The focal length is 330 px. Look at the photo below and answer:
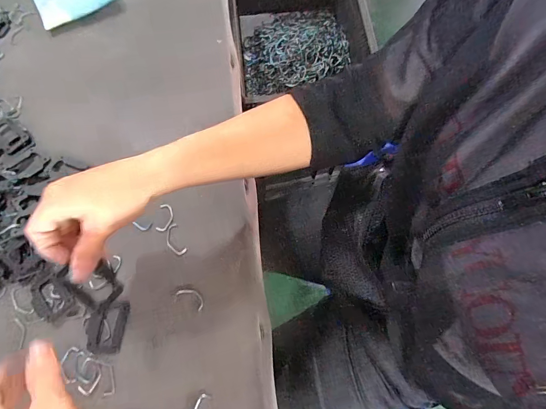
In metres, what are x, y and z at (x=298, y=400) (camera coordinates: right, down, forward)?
(0.036, 0.272, 0.452)

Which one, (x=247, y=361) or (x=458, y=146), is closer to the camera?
(x=458, y=146)

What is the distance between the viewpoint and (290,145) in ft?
1.036

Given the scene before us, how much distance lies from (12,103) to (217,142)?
14.37 inches

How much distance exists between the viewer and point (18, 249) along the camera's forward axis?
36.5 centimetres

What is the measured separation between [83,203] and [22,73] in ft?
1.189

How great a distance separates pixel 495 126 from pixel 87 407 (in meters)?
0.423

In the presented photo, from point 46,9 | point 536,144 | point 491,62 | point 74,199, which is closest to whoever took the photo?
point 536,144

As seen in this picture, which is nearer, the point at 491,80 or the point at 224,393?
the point at 491,80

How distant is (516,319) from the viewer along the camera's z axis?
0.194 m

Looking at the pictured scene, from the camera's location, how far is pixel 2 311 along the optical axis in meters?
0.356

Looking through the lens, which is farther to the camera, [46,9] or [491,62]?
[46,9]

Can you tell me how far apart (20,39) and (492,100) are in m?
0.615

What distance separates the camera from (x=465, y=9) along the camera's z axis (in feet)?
0.686

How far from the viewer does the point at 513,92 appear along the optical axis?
0.190 metres

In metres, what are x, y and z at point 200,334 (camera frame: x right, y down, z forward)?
(-0.077, 0.138, 0.347)

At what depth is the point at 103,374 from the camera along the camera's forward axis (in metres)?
0.333

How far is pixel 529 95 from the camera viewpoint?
18.2 centimetres

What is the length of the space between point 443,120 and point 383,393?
379 mm

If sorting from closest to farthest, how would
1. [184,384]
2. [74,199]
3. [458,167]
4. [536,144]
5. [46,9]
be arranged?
[536,144] < [458,167] < [74,199] < [184,384] < [46,9]

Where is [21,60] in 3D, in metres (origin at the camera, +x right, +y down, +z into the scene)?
(-0.371, -0.213, 0.480)

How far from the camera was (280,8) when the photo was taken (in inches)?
29.32

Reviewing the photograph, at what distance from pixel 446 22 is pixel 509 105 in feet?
0.246
